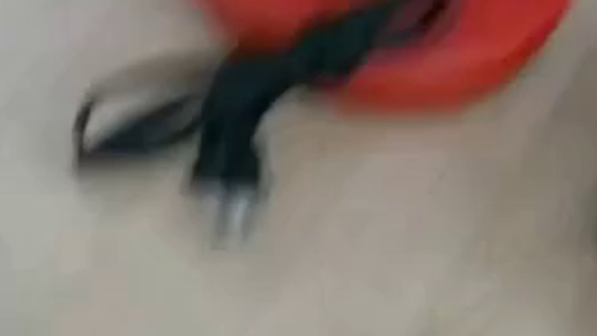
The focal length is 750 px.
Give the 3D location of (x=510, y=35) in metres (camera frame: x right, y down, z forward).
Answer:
(0.071, -0.044, 0.256)

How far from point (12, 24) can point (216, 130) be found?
0.081 m

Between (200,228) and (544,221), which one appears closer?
(200,228)

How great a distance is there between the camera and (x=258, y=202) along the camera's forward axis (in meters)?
0.247

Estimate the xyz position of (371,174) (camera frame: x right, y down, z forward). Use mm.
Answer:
(25, 3, 258)

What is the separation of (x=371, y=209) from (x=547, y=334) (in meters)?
0.074

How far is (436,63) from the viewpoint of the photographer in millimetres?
246

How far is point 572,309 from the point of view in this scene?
25.6cm

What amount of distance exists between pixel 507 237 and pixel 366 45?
88 millimetres

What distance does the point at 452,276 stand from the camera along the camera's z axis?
0.251 m

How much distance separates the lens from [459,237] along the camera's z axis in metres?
0.257

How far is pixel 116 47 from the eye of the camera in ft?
0.837

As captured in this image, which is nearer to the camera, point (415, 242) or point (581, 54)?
point (415, 242)

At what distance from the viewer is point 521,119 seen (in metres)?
0.276

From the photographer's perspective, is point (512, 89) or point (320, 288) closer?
point (320, 288)

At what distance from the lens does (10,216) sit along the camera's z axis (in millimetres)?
230

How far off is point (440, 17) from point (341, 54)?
35 millimetres

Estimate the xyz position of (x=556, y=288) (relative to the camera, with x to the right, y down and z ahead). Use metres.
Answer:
(0.091, 0.042, 0.257)

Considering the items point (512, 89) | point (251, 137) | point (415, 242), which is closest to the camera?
point (251, 137)

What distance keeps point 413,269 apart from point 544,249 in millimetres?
50

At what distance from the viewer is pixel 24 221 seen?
0.757ft

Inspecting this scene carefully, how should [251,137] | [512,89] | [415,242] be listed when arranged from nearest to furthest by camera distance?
[251,137] < [415,242] < [512,89]

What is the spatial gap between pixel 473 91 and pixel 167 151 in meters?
0.105
